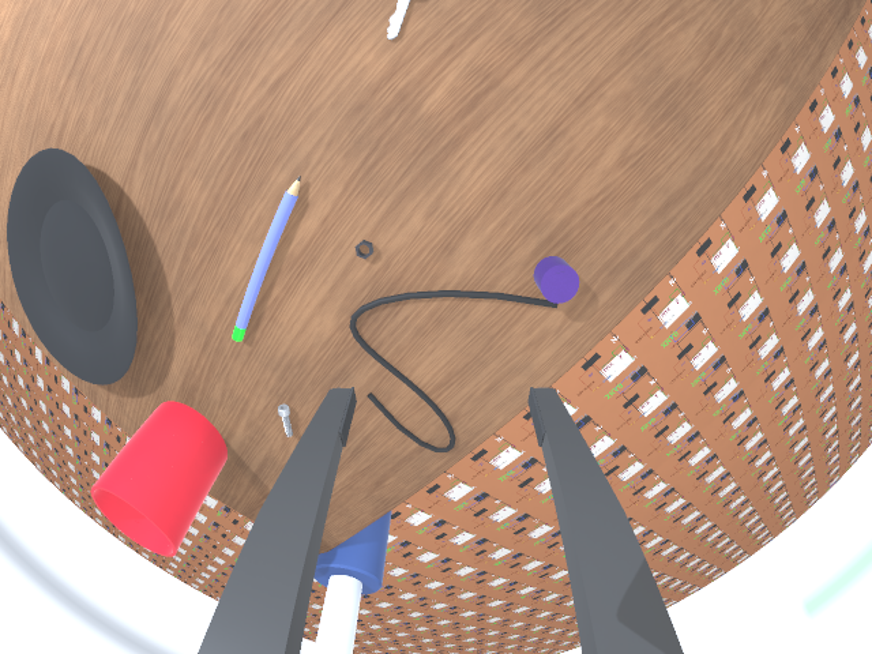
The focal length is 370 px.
Q: Left or right: which way must the jaws travel to line up with the mug?
A: Left.
Q: How much up-down offset separates the pen from the TCP's approach line in the tool frame?
A: Up 0.4 centimetres.
Q: In this picture, the nut is left of the gripper or right?
A: Left.
Q: How much farther forward along the gripper's axis is the spot at pixel column 97, row 344 than the fingertips?
A: 11.0 centimetres.
Q: Q: in the tool frame, how should the end effector translate to align with the bolt?
A: Left 12.2 centimetres / down 12.4 centimetres.
Q: For this image, determine the depth of the bolt.
A: 27.2 centimetres.
Q: Tell me how much farther the gripper must advance to line up with the nut.
A: 11.8 centimetres.
Q: Tell me the horizontal and vertical moves to align the end effector with the plate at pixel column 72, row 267.
A: Left 33.0 centimetres / up 1.1 centimetres.
